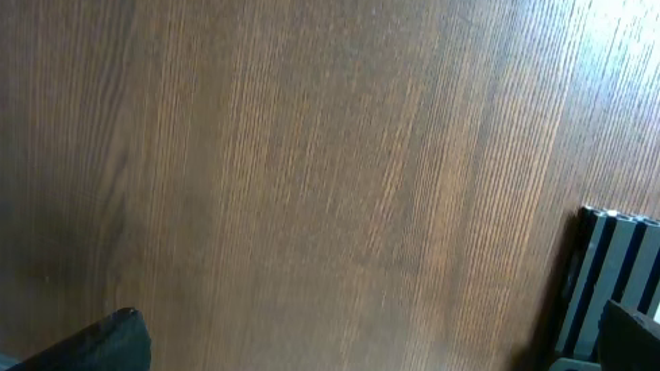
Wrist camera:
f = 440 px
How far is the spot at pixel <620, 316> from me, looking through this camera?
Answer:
8.3 cm
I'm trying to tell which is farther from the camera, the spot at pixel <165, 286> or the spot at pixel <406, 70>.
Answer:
The spot at pixel <165, 286>
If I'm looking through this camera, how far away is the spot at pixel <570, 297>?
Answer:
29.4 cm
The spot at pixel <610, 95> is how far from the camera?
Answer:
27.4 cm
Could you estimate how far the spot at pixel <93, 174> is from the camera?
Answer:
32.6 cm
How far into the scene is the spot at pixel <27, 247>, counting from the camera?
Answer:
34.8 cm
